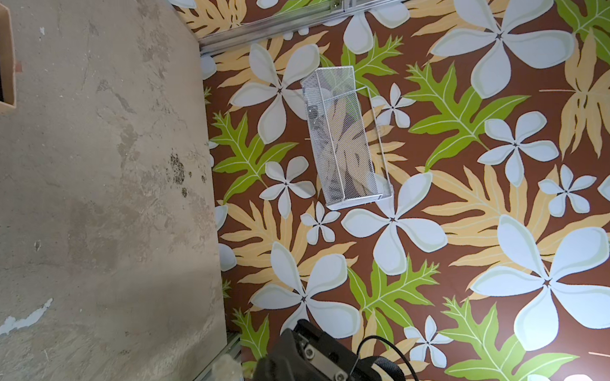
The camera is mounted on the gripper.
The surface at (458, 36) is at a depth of 0.74 m.
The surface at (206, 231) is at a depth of 0.63 m.
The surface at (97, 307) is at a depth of 0.32 m.
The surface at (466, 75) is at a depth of 0.72 m.
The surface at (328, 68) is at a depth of 0.71 m.
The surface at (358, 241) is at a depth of 0.70 m.
